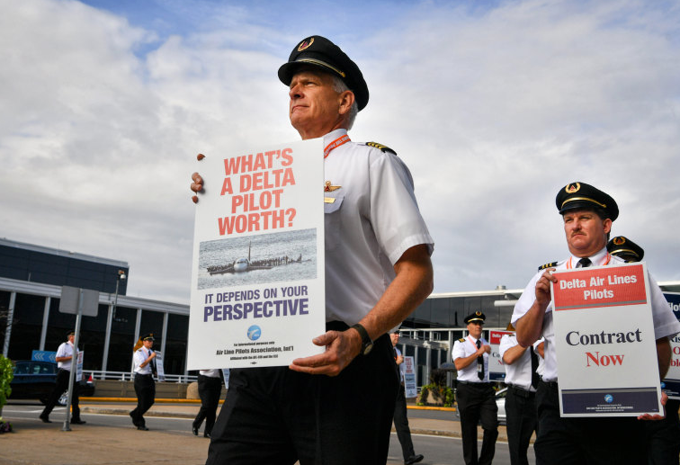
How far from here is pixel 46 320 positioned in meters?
35.2

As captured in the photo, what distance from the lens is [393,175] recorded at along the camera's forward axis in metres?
2.29

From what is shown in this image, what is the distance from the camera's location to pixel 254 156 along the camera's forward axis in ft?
7.59

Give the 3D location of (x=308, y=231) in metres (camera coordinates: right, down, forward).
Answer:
(-0.10, 0.00, 2.10)

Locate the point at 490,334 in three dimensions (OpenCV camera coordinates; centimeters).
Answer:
(293, 198, 1338)

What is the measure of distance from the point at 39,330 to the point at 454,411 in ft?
69.7

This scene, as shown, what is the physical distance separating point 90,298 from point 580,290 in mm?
10585

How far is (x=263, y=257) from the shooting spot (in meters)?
2.14

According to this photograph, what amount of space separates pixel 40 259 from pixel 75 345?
50253 millimetres

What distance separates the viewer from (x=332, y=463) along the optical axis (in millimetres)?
2043

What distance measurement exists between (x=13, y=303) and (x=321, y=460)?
35.5 meters

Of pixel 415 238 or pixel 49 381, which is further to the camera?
pixel 49 381

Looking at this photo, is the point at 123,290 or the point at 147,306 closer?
the point at 147,306

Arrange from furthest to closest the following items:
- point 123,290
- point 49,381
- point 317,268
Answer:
1. point 123,290
2. point 49,381
3. point 317,268

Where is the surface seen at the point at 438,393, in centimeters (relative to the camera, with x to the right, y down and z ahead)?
(459, 750, 3199)

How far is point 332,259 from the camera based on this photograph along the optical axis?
7.45ft

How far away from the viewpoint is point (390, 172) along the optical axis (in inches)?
90.7

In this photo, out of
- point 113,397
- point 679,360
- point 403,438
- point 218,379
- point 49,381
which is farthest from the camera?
point 113,397

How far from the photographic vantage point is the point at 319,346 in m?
1.96

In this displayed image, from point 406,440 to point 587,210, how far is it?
657cm

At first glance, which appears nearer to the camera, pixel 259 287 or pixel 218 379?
pixel 259 287

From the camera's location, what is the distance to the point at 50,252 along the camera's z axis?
5884 centimetres

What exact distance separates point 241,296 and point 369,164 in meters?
0.63
